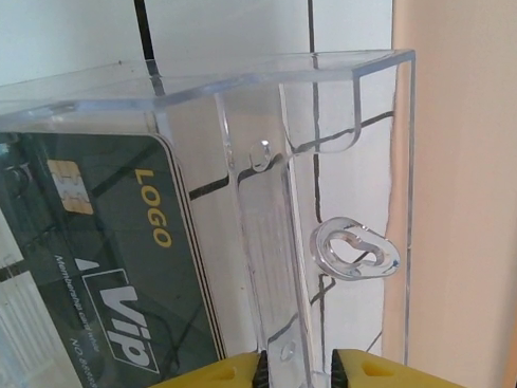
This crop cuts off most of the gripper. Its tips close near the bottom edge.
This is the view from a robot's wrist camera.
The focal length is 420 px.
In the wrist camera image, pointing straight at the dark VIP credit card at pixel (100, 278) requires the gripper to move up.
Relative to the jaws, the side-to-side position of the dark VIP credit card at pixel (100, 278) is 4.3 centimetres to the left.
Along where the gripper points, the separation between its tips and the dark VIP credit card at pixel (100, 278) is 0.6 centimetres.
